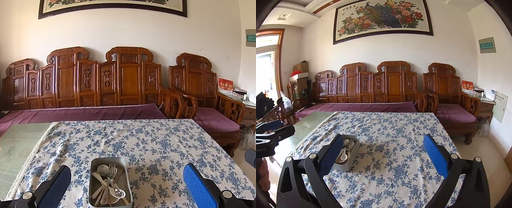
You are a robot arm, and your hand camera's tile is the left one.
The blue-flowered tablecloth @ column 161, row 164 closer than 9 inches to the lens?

No

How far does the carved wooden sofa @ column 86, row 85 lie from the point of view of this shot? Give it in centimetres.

About 148.9 centimetres

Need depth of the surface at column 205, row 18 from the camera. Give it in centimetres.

About 143.3 centimetres

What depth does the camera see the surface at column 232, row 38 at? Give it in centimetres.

About 151.5 centimetres

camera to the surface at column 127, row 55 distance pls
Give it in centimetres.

About 149.0 centimetres

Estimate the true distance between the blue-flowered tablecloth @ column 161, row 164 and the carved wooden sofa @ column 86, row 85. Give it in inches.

About 48.1 inches

